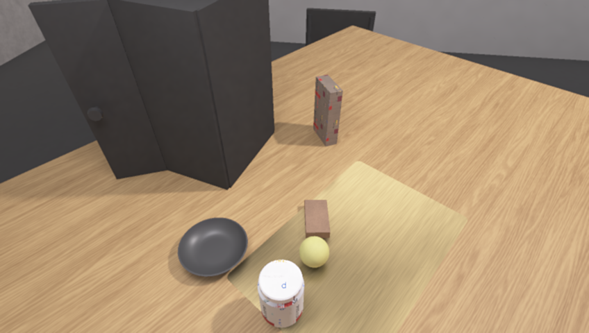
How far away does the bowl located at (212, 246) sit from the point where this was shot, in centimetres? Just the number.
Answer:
66.1
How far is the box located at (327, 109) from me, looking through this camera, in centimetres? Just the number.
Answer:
82.7
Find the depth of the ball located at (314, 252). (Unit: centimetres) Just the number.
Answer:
59.7
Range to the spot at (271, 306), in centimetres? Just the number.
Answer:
49.8
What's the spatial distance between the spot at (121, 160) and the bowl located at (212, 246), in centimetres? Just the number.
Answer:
31.6
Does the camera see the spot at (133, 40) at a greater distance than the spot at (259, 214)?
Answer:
No.
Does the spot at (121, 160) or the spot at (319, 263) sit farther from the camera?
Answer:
spot at (121, 160)
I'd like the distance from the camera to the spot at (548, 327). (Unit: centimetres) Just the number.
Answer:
55.2
